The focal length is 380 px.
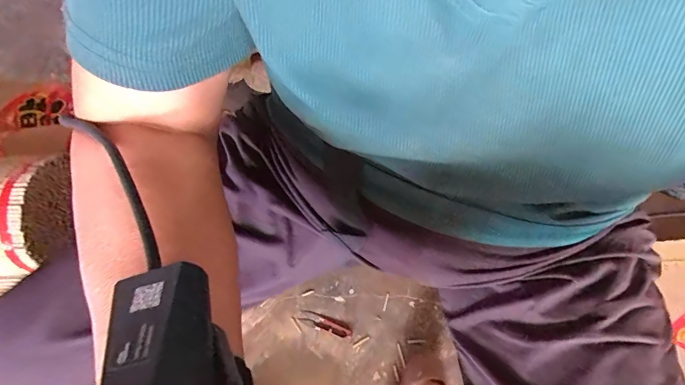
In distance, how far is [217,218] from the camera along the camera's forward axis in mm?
221

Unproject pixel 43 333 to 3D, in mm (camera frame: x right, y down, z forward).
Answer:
(-205, 96, 265)

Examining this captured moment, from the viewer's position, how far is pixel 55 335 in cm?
26.8

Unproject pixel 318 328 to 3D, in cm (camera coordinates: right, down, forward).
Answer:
(-4.5, 25.2, 70.9)

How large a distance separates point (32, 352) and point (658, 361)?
0.442 metres

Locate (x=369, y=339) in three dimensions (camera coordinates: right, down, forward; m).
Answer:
(0.049, 0.270, 0.703)

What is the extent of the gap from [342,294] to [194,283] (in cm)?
60.7

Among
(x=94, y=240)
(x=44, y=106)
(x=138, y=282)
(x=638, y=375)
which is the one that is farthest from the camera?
(x=44, y=106)

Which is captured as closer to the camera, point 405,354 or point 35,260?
point 35,260

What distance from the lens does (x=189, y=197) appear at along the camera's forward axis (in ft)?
0.672

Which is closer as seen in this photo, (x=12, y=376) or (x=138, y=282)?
(x=138, y=282)

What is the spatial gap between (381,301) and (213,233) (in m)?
0.564

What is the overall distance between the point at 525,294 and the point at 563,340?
0.041 metres

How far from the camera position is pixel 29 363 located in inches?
10.60

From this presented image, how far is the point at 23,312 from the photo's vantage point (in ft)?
0.888

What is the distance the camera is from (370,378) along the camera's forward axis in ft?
2.232

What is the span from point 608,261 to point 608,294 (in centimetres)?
2.7

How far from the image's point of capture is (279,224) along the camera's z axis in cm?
33.5

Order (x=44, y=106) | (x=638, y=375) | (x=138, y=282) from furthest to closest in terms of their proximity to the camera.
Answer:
(x=44, y=106), (x=638, y=375), (x=138, y=282)

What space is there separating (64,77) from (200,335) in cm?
119.4

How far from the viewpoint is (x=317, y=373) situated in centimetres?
69.7

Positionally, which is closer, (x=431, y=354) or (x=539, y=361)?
(x=539, y=361)

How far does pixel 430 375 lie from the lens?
26.32 inches
